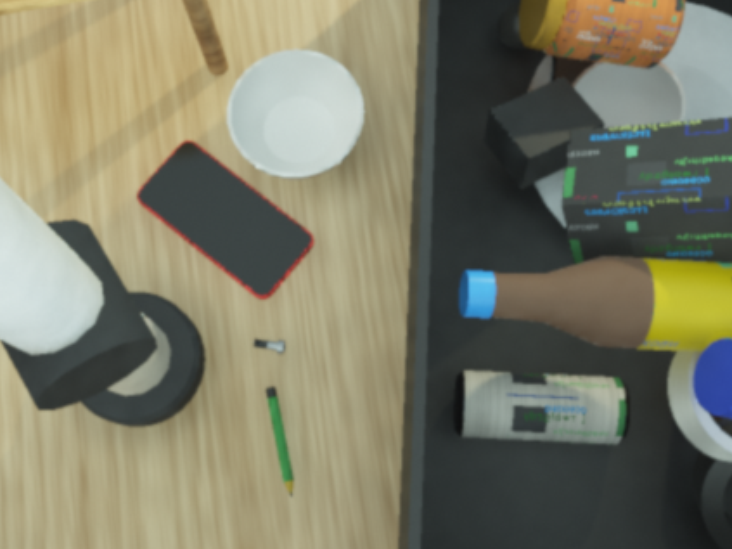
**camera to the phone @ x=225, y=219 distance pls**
797mm

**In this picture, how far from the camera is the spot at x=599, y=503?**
740mm

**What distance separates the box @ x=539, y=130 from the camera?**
724mm

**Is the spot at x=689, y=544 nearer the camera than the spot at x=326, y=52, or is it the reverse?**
the spot at x=689, y=544

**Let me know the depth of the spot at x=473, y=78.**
833mm

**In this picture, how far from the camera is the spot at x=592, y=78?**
792mm

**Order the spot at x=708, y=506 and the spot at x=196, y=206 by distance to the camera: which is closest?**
the spot at x=708, y=506

